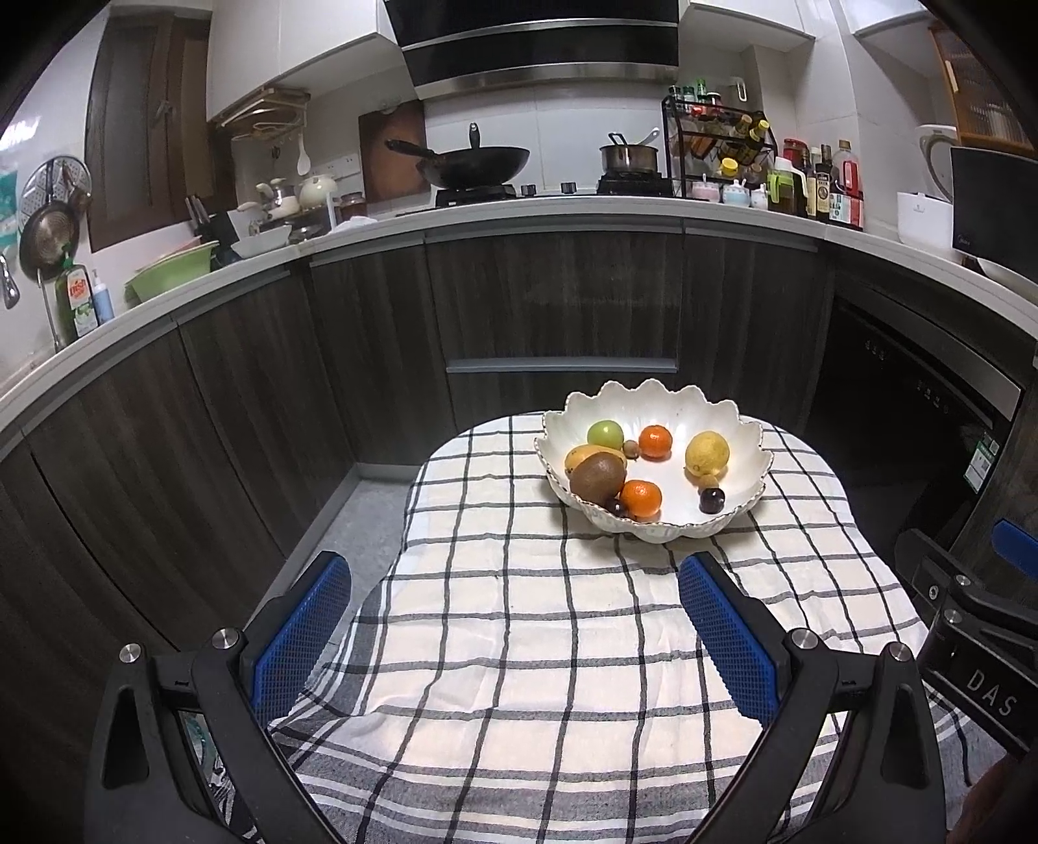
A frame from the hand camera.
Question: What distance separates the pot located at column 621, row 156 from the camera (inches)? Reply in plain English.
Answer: It's roughly 33.4 inches from the lens.

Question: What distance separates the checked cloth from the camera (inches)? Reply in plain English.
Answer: It's roughly 11.2 inches from the lens.

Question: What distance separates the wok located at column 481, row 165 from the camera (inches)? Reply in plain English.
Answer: It's roughly 34.5 inches from the lens.

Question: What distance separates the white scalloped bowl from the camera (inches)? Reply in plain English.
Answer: It's roughly 21.2 inches from the lens.

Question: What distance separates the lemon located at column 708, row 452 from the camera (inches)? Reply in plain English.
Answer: It's roughly 17.1 inches from the lens.

